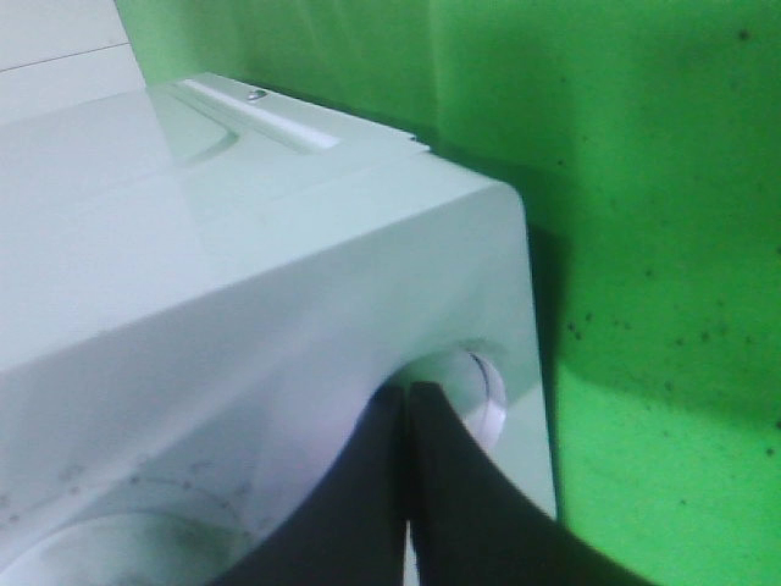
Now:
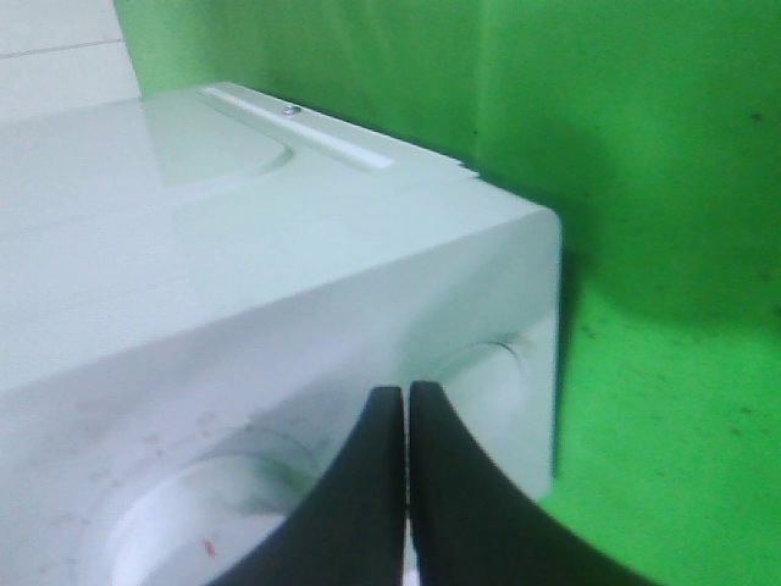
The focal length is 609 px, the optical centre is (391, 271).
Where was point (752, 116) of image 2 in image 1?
[741, 36]
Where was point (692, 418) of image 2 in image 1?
[704, 433]
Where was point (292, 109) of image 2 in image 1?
[256, 94]
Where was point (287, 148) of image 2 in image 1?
[231, 133]
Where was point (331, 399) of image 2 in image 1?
[239, 437]
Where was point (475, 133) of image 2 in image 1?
[435, 103]
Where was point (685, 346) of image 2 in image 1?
[686, 344]
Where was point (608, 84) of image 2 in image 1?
[565, 21]
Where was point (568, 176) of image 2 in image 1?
[534, 142]
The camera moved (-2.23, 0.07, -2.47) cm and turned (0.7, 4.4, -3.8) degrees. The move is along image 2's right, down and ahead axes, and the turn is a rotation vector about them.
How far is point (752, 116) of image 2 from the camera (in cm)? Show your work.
In image 1: (741, 36)
Lens distortion: small
Corrected for the turn = (741, 36) rotated by (-0.7, -4.4, 3.8) degrees = (694, 75)
Parallax in x = 694 - 752 = -58 px
Pixels from centre = 694 - 391 = 303 px
Depth = (focal length * move right - pixels from centre * move ahead) / parallax = (609 * (-2.23) - 303 * (-2.47)) / (-58) = (-1358.07 - (-748.41)) / (-58) = -609.66 / (-58) = 10.5 cm
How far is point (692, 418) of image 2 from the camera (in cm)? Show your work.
In image 1: (704, 433)
Lens distortion: small
Corrected for the turn = (704, 433) rotated by (-0.7, -4.4, 3.8) degrees = (637, 453)
Parallax in x = 637 - 692 = -55 px
Pixels from centre = 637 - 391 = 246 px
Depth = (focal length * move right - pixels from centre * move ahead) / parallax = (609 * (-2.23) - 246 * (-2.47)) / (-55) = (-1358.07 - (-607.62)) / (-55) = -750.45 / (-55) = 13.6 cm
